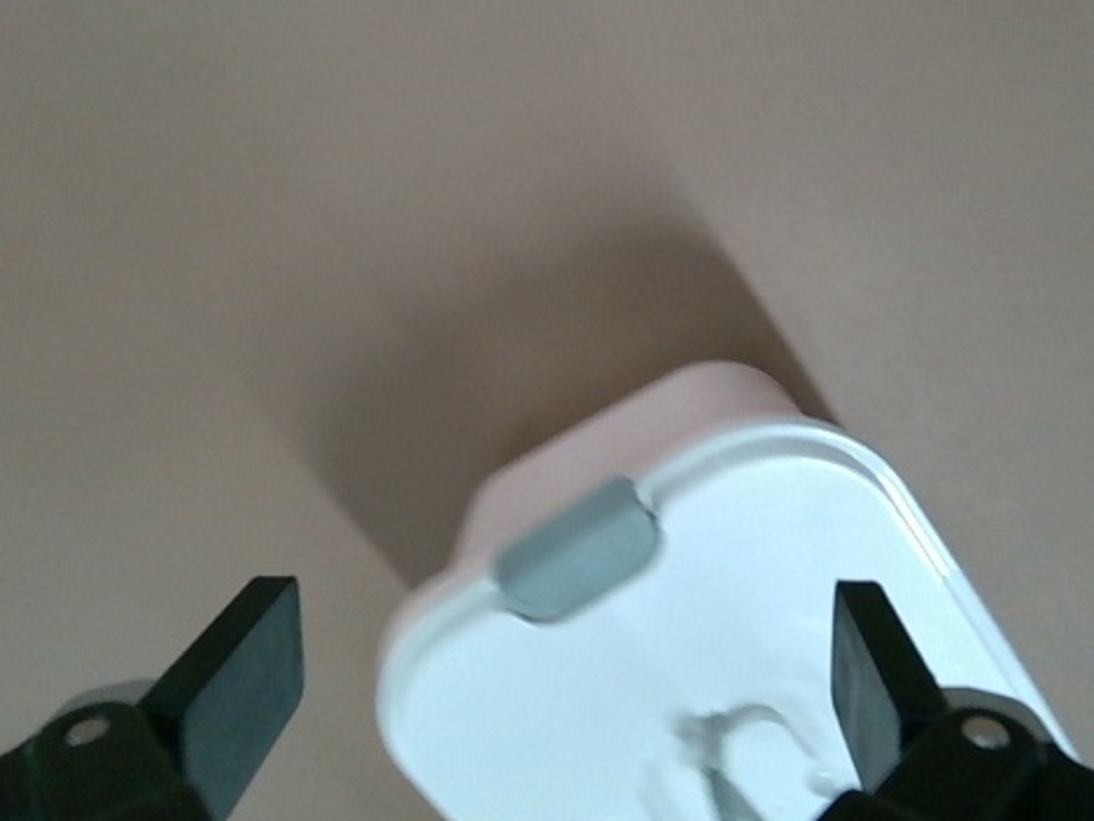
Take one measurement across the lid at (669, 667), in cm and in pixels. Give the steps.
Real span ≈ 23.9 cm
Endpoints: (404, 768), (951, 560)
Span in the image = √((951 - 404)² + (768 - 560)²) = 585 px
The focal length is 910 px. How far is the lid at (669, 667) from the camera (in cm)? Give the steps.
Distance from the camera = focal length × real span / span in the image = 910 × 23.9 / 585 = 37.2 cm
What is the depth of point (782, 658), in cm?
36.7
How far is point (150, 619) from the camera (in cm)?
52.1
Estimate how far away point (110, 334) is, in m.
0.471
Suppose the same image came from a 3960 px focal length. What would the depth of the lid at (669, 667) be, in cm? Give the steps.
Distance from the camera = focal length × real span / span in the image = 3960 × 23.9 / 585 = 161.8 cm
